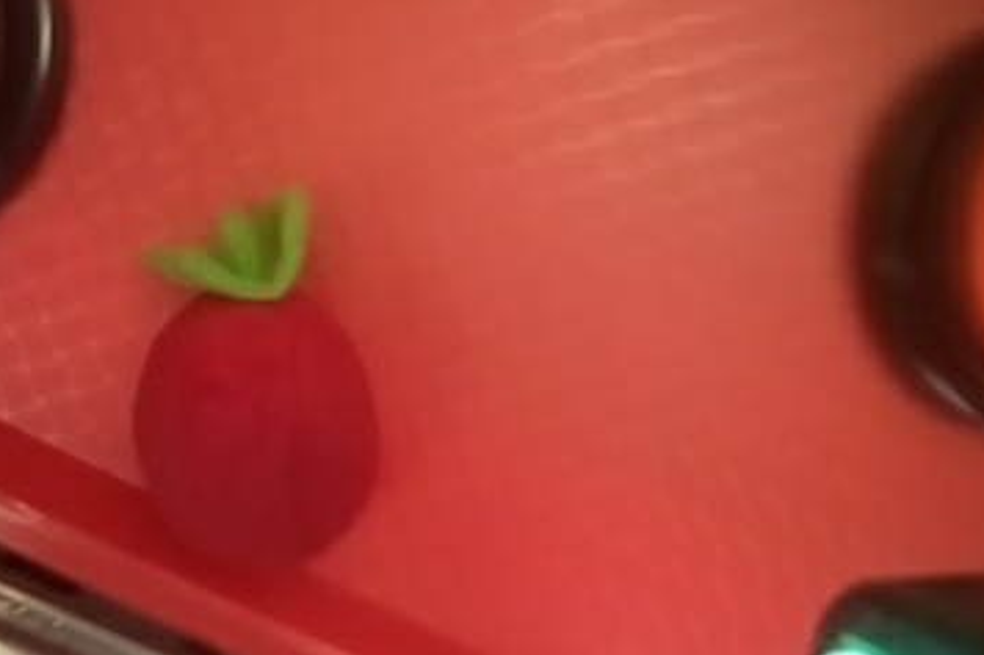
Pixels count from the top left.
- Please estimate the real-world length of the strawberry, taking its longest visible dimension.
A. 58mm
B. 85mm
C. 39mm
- A
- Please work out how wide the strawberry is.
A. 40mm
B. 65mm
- A
